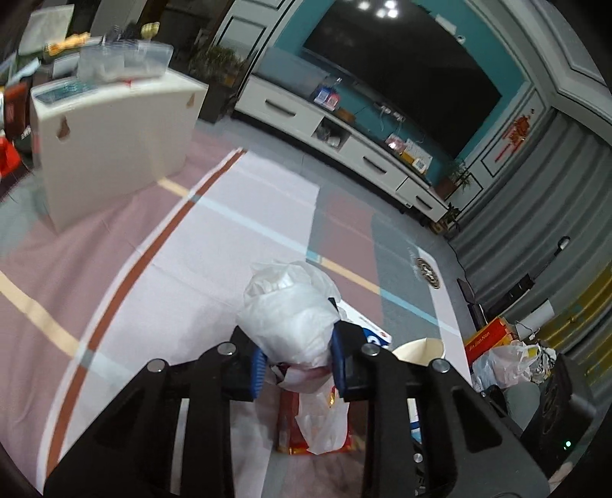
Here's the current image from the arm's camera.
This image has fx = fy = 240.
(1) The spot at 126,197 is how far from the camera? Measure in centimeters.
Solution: 20.0
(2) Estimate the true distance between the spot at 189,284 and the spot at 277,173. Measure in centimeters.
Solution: 25.9
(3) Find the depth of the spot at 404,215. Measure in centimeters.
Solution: 200.7
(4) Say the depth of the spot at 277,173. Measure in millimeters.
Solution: 384
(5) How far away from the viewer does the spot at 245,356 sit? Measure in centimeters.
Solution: 8.0
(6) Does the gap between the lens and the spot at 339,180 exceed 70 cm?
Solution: Yep
